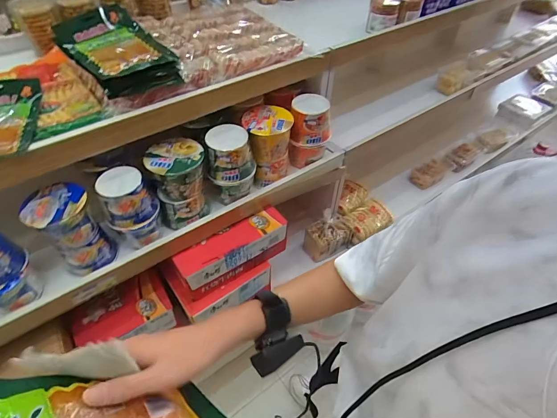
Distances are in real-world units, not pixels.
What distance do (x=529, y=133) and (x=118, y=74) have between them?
2065 millimetres

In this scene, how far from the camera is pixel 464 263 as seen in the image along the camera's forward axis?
0.911ft

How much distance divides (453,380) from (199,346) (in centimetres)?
25.3

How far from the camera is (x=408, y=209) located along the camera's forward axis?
153.0cm

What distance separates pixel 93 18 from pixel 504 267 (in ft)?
3.369

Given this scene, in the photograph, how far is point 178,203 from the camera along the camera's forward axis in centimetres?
89.4

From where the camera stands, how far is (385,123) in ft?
4.256

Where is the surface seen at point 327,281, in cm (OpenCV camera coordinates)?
(6.7, 10.1, 46.0)

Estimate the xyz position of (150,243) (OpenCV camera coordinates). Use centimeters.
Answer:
(-33.9, 9.2, 88.4)

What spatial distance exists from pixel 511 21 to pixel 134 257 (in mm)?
2316

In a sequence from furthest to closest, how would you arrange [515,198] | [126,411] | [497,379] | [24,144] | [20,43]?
1. [20,43]
2. [24,144]
3. [126,411]
4. [515,198]
5. [497,379]

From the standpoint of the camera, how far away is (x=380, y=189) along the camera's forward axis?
60.17 inches

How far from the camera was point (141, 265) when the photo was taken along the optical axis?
89.1 cm

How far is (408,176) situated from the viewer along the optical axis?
1.614 m

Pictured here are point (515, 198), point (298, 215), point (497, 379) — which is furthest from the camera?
point (298, 215)

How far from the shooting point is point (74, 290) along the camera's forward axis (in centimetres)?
79.9

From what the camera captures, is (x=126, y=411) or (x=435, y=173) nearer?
(x=126, y=411)

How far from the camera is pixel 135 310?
99.3cm

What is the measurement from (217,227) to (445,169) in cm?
115.6

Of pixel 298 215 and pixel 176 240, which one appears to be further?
pixel 298 215

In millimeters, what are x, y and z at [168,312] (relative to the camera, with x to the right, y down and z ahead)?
(-333, 313, 1006)

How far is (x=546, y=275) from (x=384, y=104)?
3.924 feet

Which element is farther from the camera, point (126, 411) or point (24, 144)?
point (24, 144)
